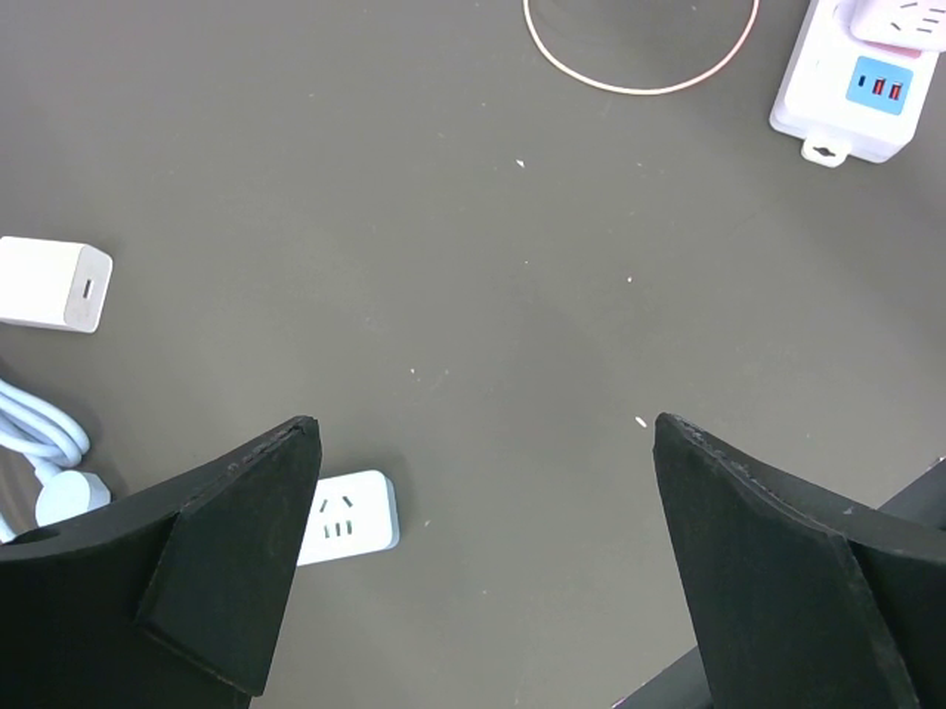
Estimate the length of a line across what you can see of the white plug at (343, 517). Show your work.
Real size ≈ 4.3 cm
Edges: (336, 477), (351, 556)
Apparent size = √((351 − 336)² + (556 − 477)²) = 80 px
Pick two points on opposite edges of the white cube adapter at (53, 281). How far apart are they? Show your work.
Real size ≈ 5.6 cm
Edges: (49, 328), (57, 241)
Apparent size = √((57 − 49)² + (328 − 241)²) = 87 px
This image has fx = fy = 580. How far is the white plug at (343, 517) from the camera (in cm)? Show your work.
Distance = focal length × real size / apparent size = 580 × 4.3 / 80 = 31.2 cm
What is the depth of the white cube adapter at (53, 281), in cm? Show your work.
Distance = focal length × real size / apparent size = 580 × 5.6 / 87 = 37.3 cm
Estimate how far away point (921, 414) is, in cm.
33.8
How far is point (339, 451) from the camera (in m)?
0.355
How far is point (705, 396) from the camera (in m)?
0.348
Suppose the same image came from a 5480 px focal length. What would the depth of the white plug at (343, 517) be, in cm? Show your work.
Distance = focal length × real size / apparent size = 5480 × 4.3 / 80 = 294.6 cm
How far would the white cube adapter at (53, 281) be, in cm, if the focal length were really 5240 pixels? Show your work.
Distance = focal length × real size / apparent size = 5240 × 5.6 / 87 = 337.3 cm
